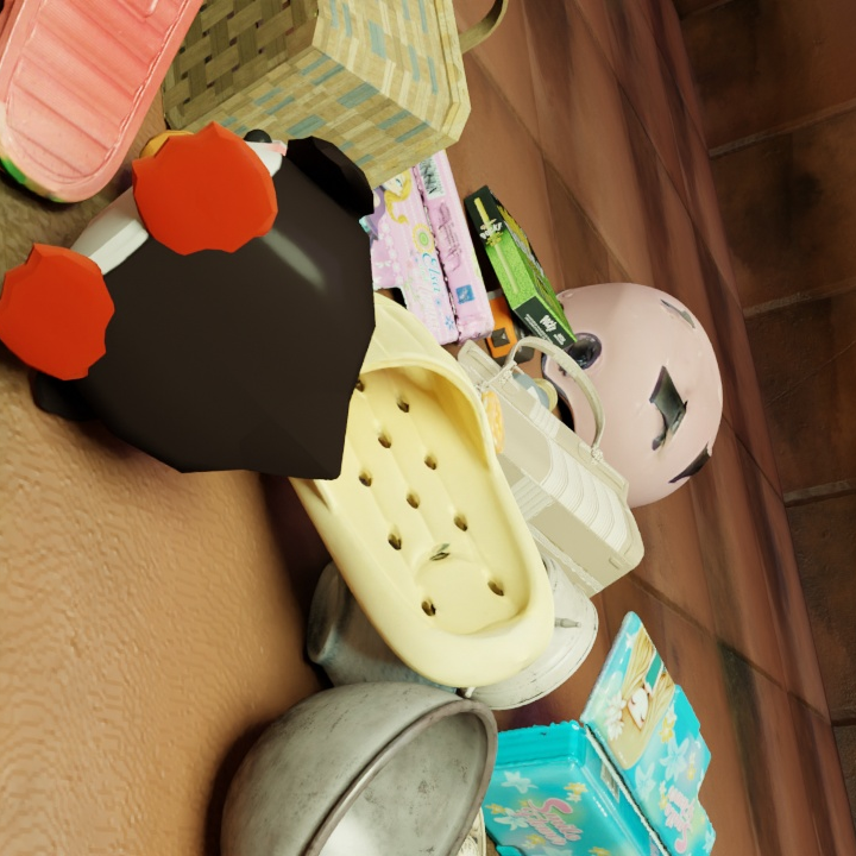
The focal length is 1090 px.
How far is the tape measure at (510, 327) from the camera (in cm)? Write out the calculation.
Endpoints: (488, 292), (525, 363)
Physical size ≈ 7.1 cm
Size in pixels = √((525 - 488)² + (363 - 292)²) = 80 px
Depth = focal length × physical size / size in pixels = 1090 × 7.1 / 80 = 96.7 cm
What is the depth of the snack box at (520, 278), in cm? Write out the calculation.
Endpoints: (483, 187), (565, 350)
Physical size ≈ 16.4 cm
Size in pixels = √((565 - 483)² + (350 - 187)²) = 182 px
Depth = focal length × physical size / size in pixels = 1090 × 16.4 / 182 = 98.2 cm
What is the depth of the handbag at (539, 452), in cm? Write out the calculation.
Endpoints: (470, 341), (597, 594)
Physical size ≈ 20.9 cm
Size in pixels = √((597 - 470)² + (594 - 341)²) = 283 px
Depth = focal length × physical size / size in pixels = 1090 × 20.9 / 283 = 80.5 cm
